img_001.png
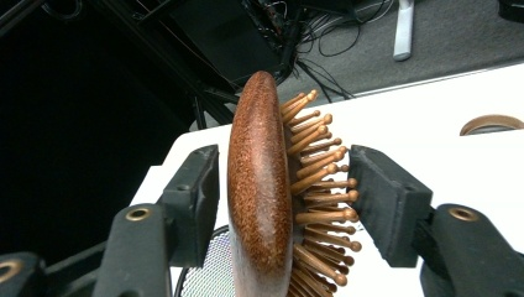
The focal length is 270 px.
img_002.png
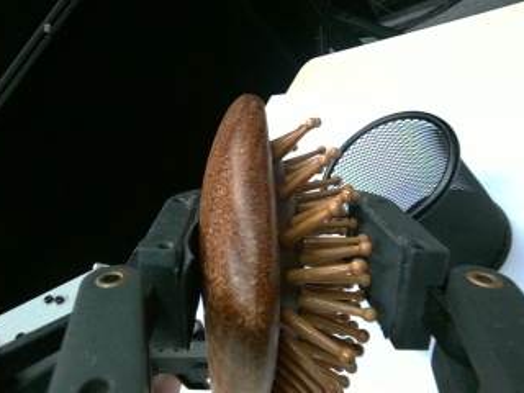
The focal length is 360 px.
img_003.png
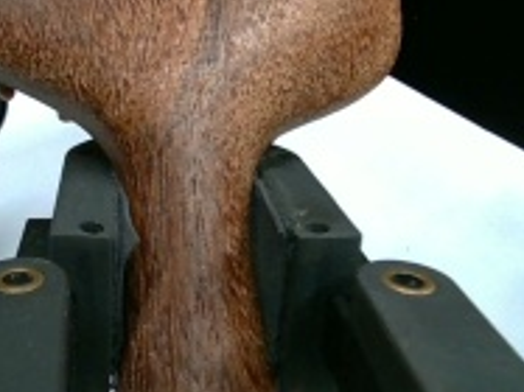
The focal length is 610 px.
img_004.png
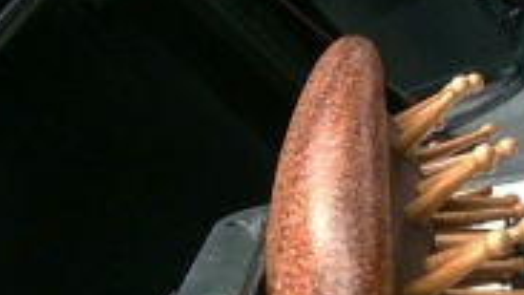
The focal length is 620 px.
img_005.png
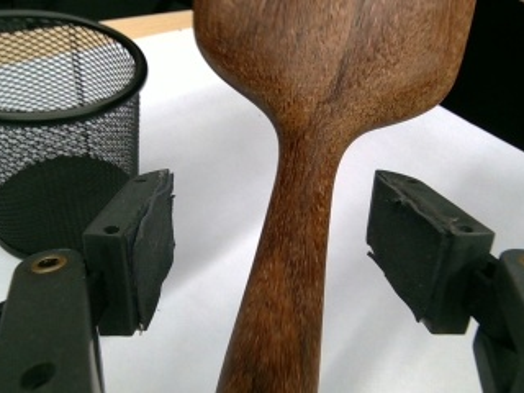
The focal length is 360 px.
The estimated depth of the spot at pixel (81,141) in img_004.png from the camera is 135.8 cm.
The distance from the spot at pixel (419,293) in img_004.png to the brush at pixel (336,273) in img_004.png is 2.1 cm.
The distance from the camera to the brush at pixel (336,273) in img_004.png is 6.9 cm.
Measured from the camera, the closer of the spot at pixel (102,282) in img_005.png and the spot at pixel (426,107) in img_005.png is the spot at pixel (102,282) in img_005.png.
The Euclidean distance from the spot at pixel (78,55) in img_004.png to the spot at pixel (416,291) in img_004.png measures 137.5 cm.
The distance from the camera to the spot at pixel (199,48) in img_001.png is 146.6 cm.
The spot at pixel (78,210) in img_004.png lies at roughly 133.2 cm from the camera.
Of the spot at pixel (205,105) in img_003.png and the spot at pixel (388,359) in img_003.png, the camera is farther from the spot at pixel (205,105) in img_003.png.
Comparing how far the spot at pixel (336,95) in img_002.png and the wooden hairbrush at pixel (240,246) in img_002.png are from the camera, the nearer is the wooden hairbrush at pixel (240,246) in img_002.png.
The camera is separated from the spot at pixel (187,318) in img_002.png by 7.7 cm.
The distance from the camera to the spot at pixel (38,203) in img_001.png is 97.9 cm.
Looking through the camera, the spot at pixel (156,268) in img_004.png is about 142.1 cm away.
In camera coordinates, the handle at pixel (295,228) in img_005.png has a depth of 9.5 cm.
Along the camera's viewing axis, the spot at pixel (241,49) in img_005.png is 9.6 cm out.
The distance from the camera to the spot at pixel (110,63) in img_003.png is 9.3 cm.
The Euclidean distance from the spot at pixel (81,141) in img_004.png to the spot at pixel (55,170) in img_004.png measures 8.2 cm.
